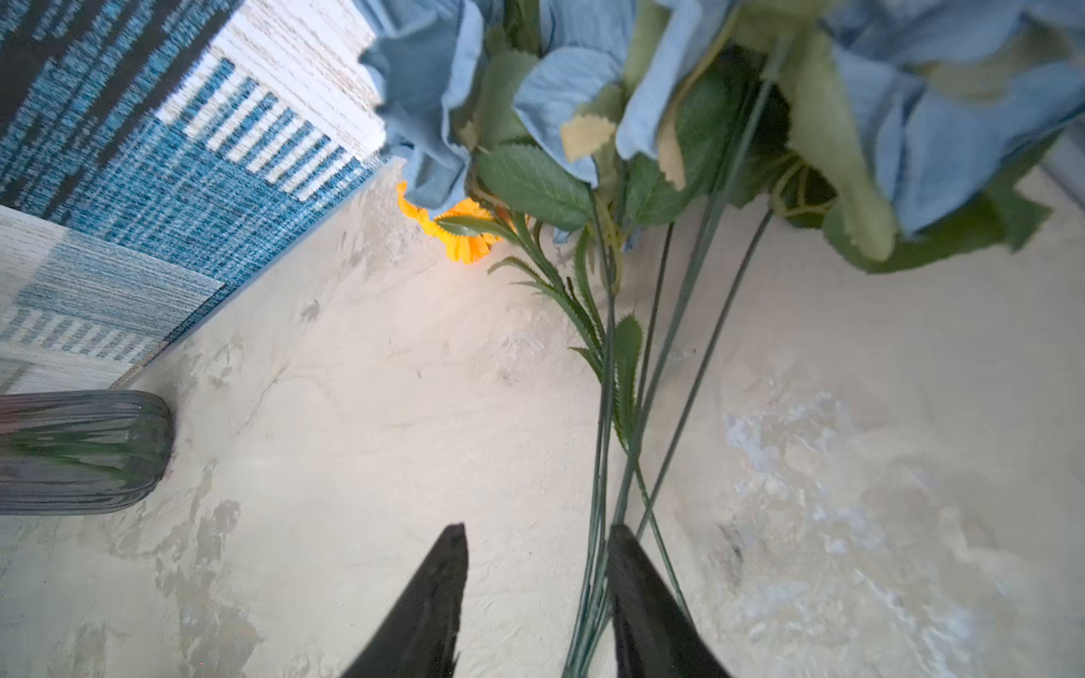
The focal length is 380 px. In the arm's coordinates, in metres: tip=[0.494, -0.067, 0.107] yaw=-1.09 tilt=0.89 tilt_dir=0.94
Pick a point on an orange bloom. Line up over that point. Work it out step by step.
Orange bloom: at (465, 248)
Spot straight below the gripper: (623, 513)
Error right in the image ≈ -0.080 m
Error up in the image ≈ 0.133 m
Image right, in the arm's axes = (cos(yaw), sin(yaw)) = (cos(-1.09), sin(-1.09)) = (0.462, -0.887)
Image up, in the arm's axes = (-sin(yaw), cos(yaw)) = (0.887, 0.462)
Move = error right × image right + error up × image up = -0.080 × (0.462, -0.887) + 0.133 × (0.887, 0.462) = (0.081, 0.132) m
New position = tip + move = (0.494, -0.067) + (0.081, 0.132) = (0.575, 0.065) m
Distance to move = √(0.081² + 0.132²) = 0.155 m
Lined up to begin with (within 0.02 m)? 0.155 ≥ 0.02, so no
